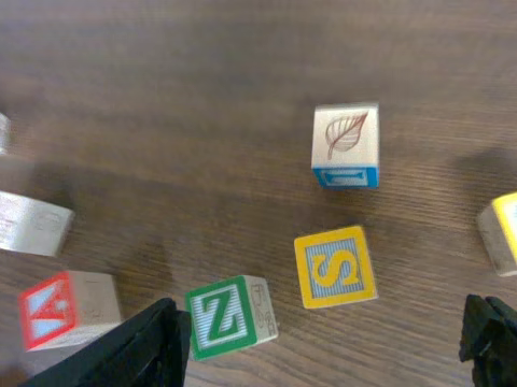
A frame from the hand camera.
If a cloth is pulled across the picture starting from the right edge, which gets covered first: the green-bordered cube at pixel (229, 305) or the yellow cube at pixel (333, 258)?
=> the yellow cube
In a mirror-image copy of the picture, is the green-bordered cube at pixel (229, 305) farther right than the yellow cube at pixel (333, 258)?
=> yes
